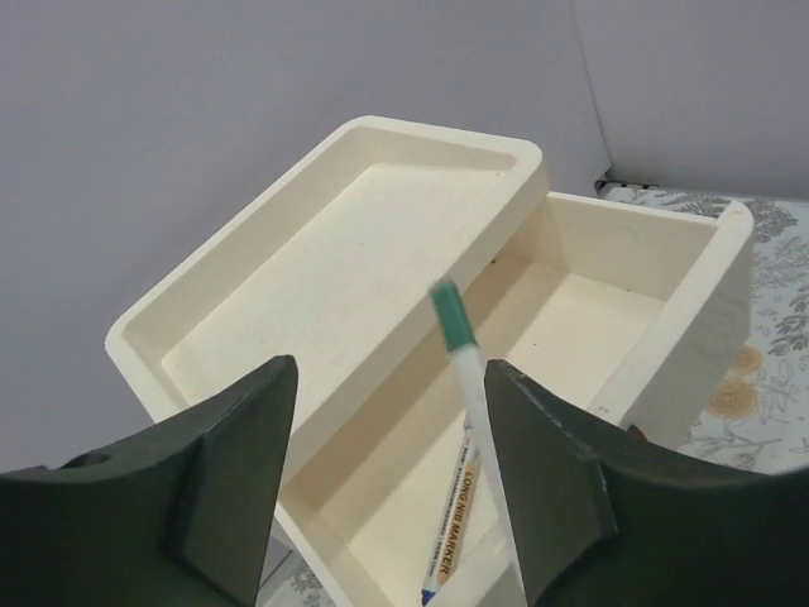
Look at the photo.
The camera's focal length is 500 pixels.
From the wrist camera, does the pulled-out drawer at (607, 316) show up left or right of the gripper? Format: JSON
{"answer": "right"}
How far does the arm still need to advance before the fingertips are even with the pulled-out drawer at (607, 316)? Give it in millimeters. Format: JSON
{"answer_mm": 109}
